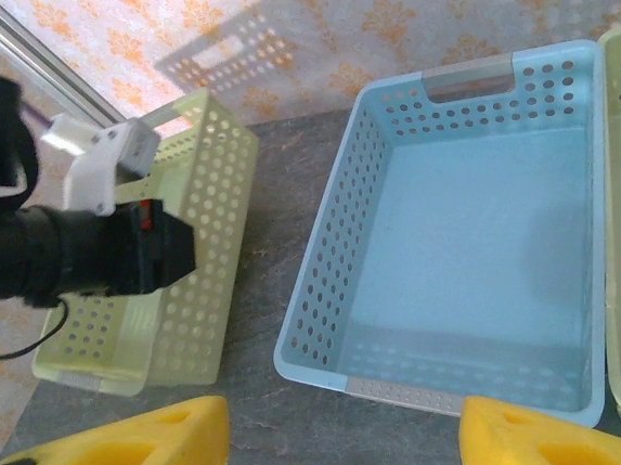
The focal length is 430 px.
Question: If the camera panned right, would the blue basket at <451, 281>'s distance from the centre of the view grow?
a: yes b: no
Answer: b

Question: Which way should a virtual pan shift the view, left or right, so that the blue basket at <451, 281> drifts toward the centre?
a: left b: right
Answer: b

